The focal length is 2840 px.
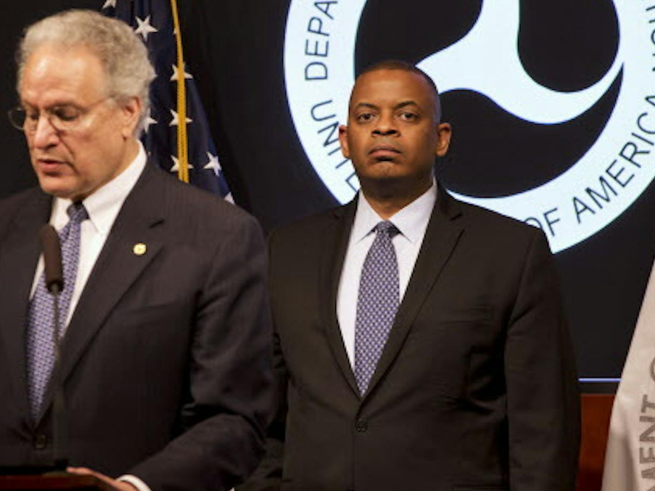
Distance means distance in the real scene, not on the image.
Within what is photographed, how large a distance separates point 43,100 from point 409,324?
2.03m

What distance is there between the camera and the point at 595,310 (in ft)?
31.2

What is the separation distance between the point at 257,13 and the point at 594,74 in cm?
135

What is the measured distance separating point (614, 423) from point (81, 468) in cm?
376

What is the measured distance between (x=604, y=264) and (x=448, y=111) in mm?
794

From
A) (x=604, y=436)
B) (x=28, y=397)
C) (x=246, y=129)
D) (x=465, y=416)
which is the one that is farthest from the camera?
(x=246, y=129)

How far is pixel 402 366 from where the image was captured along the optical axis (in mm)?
6858

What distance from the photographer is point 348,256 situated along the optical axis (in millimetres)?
7362

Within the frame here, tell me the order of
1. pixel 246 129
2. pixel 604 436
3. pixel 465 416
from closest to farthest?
pixel 465 416
pixel 604 436
pixel 246 129

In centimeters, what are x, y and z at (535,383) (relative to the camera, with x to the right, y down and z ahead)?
(51, 34, 690)

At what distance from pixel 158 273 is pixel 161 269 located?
17mm

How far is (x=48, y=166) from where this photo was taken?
16.8 feet

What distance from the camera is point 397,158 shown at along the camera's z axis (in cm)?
729

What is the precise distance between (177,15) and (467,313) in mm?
3279

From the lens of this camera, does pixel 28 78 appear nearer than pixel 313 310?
Yes

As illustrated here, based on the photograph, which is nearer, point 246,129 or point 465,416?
point 465,416

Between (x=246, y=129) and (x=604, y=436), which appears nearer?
(x=604, y=436)

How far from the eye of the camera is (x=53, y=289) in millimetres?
4562

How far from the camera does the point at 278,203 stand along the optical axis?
10.1 meters

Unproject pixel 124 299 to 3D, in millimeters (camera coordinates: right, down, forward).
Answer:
(-358, 95, 5000)

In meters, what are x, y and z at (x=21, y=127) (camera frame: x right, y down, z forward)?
(-0.58, -0.22, 5.36)

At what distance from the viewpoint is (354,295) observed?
283 inches

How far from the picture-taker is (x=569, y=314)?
9556mm
